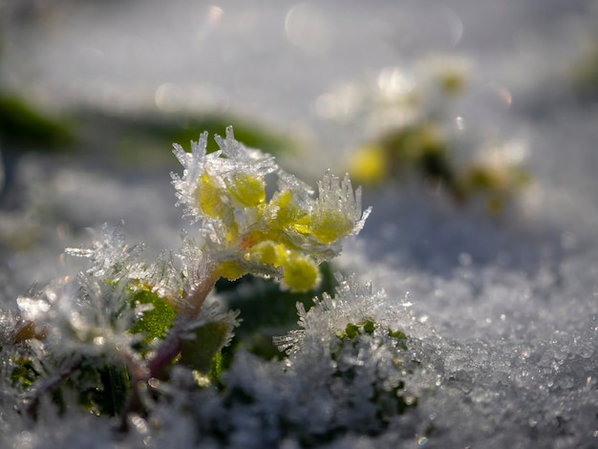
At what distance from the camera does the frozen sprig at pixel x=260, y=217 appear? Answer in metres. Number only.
0.117
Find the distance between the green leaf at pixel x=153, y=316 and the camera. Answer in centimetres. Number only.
12.1
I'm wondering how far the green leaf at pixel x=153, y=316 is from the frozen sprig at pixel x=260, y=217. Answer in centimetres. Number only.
1.9
